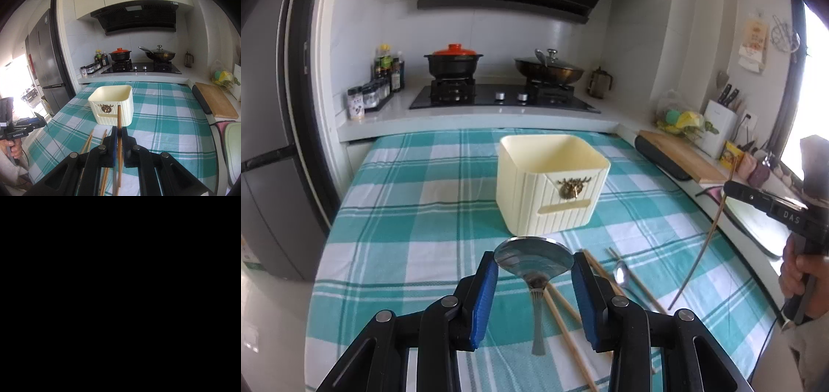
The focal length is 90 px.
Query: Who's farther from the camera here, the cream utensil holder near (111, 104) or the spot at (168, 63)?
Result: spot at (168, 63)
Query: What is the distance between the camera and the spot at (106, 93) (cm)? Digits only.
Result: 43.5
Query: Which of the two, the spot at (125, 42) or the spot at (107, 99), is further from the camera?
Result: spot at (125, 42)
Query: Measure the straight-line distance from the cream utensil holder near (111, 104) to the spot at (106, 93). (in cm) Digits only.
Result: 13.4
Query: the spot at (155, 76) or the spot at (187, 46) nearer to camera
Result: spot at (155, 76)
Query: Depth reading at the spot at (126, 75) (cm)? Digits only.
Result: 71.8
